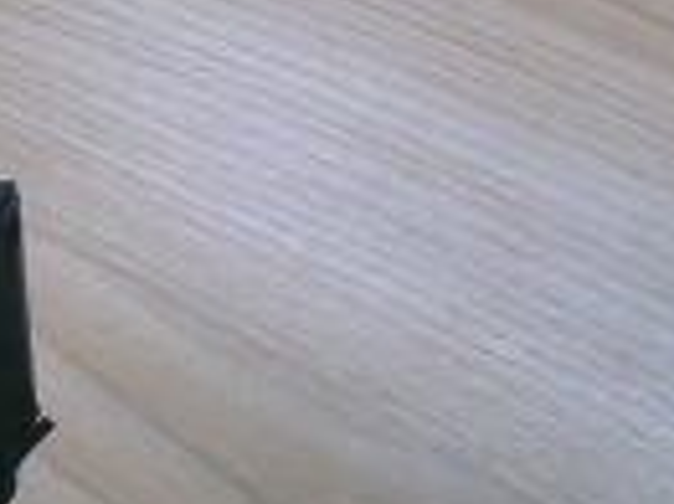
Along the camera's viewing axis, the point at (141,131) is 18.3 centimetres out.
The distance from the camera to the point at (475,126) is 17.6 centimetres.
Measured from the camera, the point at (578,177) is 16.9 centimetres away.
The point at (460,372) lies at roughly 15.6 centimetres from the camera.
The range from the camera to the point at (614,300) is 15.8 centimetres.
